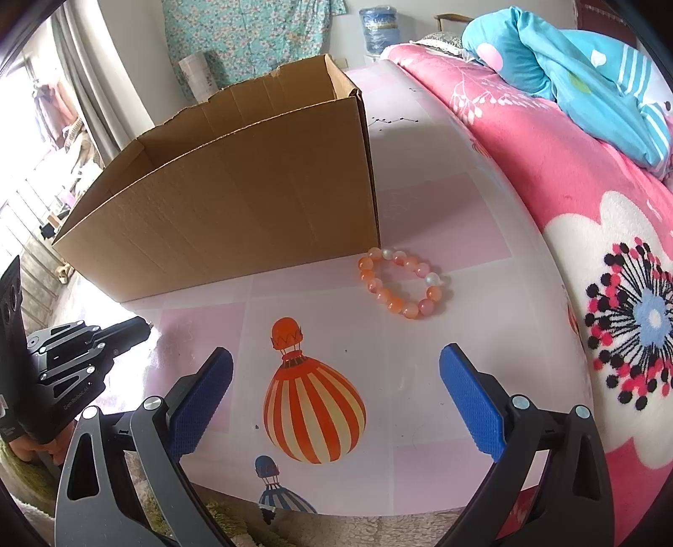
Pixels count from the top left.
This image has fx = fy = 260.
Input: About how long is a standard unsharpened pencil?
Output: About 19 centimetres
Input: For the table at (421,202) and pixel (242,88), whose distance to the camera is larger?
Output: pixel (242,88)
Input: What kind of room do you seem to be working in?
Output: A bedroom
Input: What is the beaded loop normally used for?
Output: It is worn around the wrist as jewellery.
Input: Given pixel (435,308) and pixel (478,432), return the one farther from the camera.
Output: pixel (435,308)
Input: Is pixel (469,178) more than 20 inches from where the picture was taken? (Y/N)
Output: N
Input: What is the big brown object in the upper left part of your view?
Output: It is an open cardboard box.
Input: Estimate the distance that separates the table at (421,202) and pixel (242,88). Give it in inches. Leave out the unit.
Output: 9.9
